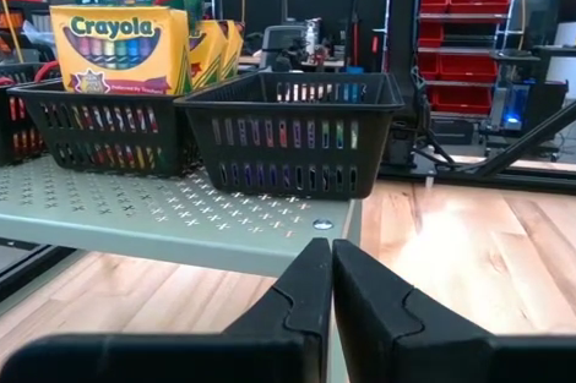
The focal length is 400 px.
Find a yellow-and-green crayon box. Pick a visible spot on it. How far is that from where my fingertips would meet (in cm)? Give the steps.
Where the fingertips would meet: at (332, 260), depth ≈ 11.0 cm
Yellow-and-green crayon box: at (123, 47), depth ≈ 22.8 cm
Ahead = object depth − fingertip depth = 22.8 − 11.0 = 11.8 cm
Right of the fingertips ≈ -11.0 cm
Down from the fingertips ≈ -10.3 cm
Distance = √(ahead² + right² + down²) = √(11.8² + (-11.0)² + (-10.3)²) = 19.1 cm
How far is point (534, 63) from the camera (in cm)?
337.0
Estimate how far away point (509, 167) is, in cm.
68.9
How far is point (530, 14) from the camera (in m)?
3.565
